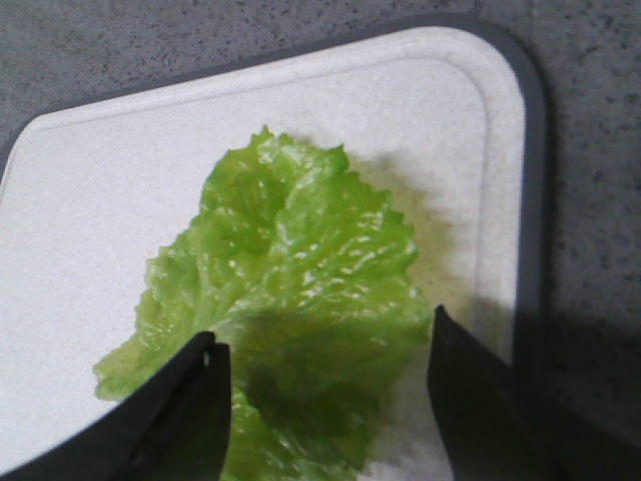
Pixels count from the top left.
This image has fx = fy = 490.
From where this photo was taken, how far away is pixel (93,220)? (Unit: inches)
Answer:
9.3 inches
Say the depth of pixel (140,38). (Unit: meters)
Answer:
0.276 meters
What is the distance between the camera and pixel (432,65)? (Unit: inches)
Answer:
6.1 inches
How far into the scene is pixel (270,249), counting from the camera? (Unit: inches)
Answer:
5.8 inches
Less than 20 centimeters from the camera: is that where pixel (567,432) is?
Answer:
Yes
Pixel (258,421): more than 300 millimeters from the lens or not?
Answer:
No
